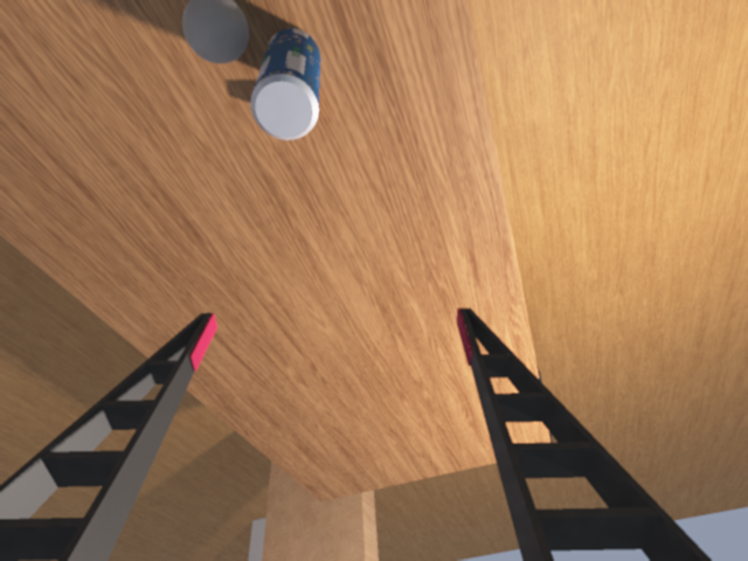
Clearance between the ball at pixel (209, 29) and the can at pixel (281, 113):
1.7 centimeters
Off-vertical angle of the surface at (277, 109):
90 deg
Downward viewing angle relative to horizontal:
47 deg
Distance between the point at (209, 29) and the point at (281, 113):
10.7 centimeters
